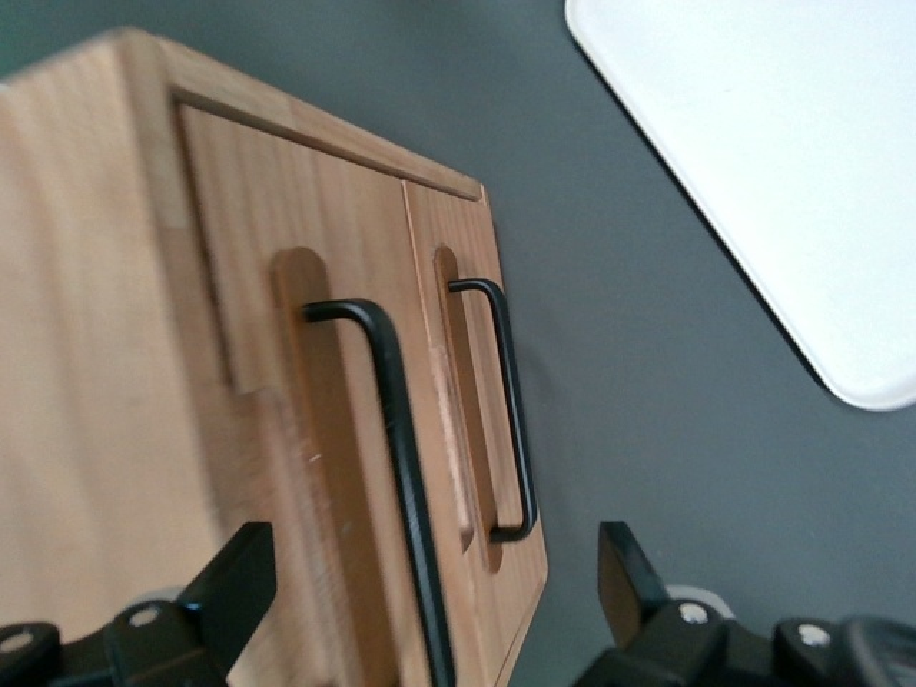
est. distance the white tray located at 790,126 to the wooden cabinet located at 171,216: 393 millimetres
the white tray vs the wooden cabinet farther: the white tray
